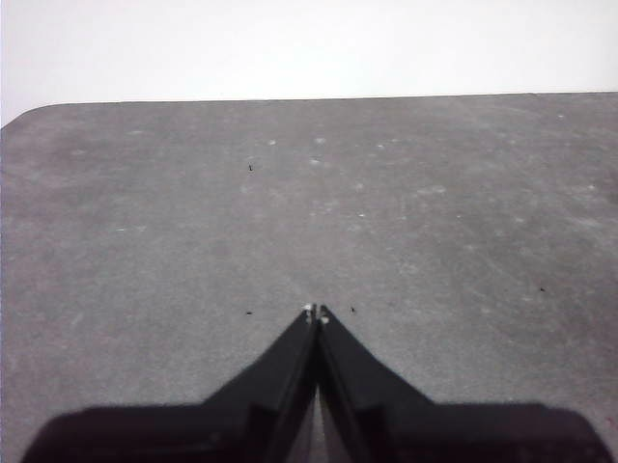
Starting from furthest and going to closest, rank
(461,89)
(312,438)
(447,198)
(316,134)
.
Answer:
(461,89) > (316,134) > (447,198) > (312,438)

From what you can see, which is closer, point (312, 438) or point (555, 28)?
point (312, 438)

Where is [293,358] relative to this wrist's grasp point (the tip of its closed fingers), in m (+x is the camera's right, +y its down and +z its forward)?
(-0.005, 0.001, -0.036)

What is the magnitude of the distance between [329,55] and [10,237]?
54.0cm

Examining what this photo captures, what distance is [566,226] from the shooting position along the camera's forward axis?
419 mm

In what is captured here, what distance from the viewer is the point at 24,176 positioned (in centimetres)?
49.2

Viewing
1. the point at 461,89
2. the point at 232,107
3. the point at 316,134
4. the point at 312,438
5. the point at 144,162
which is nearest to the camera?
the point at 312,438

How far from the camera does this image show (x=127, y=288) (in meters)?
0.333

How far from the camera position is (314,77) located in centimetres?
74.8

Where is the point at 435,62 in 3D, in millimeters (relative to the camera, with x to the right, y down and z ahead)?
(207, -295, 762)

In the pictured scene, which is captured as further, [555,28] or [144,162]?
[555,28]

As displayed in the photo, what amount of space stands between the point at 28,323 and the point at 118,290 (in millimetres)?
60

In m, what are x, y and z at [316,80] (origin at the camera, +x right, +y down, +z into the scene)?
(0.000, -0.260, 0.750)

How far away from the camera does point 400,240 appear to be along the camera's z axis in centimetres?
39.4

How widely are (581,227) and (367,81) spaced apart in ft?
1.511

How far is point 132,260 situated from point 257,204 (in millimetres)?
134

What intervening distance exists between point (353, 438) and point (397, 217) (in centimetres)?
36.4

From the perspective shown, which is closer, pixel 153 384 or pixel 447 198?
pixel 153 384

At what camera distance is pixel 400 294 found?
0.332 metres

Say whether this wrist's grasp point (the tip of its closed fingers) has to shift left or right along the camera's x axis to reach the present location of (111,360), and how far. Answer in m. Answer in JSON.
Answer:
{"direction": "left", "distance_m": 0.128}

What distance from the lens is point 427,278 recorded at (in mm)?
348

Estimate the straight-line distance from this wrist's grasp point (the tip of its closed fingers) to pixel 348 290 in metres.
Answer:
0.204

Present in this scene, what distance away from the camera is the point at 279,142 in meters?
0.594

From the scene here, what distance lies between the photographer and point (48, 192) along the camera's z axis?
1.512 feet

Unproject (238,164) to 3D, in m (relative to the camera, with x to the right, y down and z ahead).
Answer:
(-0.094, -0.082, 0.529)

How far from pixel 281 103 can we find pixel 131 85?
24.3cm

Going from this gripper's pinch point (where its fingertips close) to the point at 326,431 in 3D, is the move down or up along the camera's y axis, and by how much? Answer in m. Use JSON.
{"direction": "down", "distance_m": 0.022}
